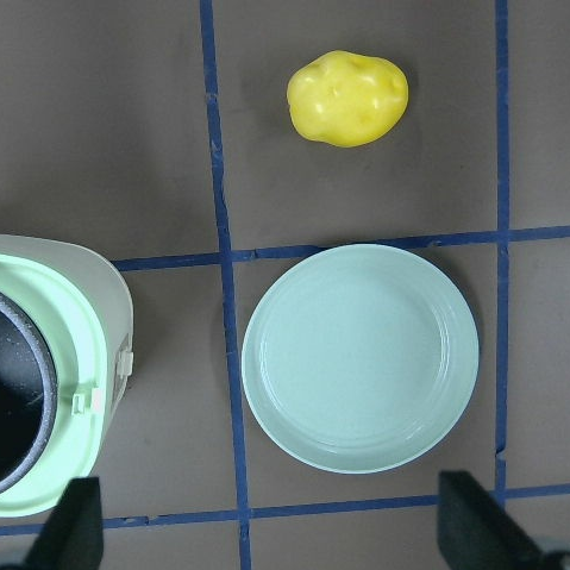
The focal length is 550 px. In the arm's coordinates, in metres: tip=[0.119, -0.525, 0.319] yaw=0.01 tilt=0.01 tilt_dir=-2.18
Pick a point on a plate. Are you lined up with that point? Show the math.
Plate: at (361, 351)
Spot straight below the gripper: (242, 314)
Gap right in the picture ~ 0.104 m
Gap up in the picture ~ -0.034 m
Picture right, in the arm's axes = (cos(yaw), sin(yaw)) = (cos(0.01), sin(0.01)) = (1.000, 0.010)
Picture up, in the arm's axes = (-sin(yaw), cos(yaw)) = (-0.010, 1.000)
Move = gap right * picture right + gap up * picture up = 0.104 * (1.000, 0.010) + (-0.034) * (-0.010, 1.000) = (0.104, -0.033) m
Goal = tip + move = (0.119, -0.525) + (0.104, -0.033) = (0.223, -0.558) m
Length of the move = sqrt(0.104**2 + (-0.033)**2) = 0.109 m
Lined up (within 0.02 m)? 0.109 >= 0.02, so no
